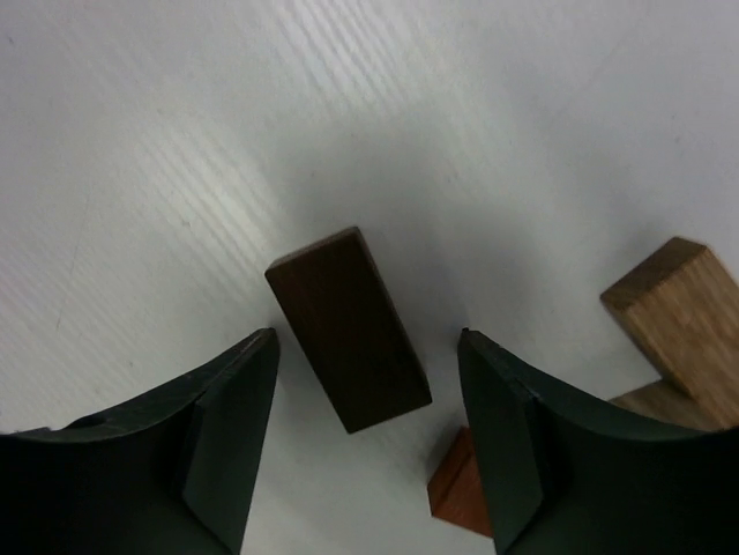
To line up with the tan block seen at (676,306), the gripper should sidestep right.
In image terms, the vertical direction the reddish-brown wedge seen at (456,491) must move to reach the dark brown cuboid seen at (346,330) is up.
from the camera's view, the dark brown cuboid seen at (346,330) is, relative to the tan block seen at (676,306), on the left.
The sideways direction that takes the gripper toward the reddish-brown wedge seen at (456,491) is right.
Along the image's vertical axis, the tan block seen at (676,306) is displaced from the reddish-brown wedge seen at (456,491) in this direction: up.
